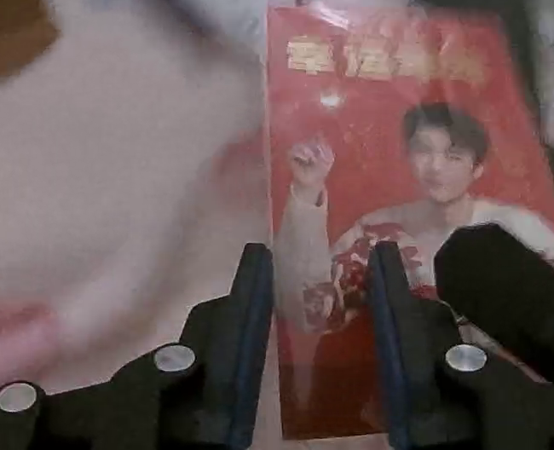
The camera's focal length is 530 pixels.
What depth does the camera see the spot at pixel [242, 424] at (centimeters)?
7.8
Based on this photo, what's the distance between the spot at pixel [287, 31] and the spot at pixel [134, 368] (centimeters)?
11.6
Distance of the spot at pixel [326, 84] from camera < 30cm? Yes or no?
yes
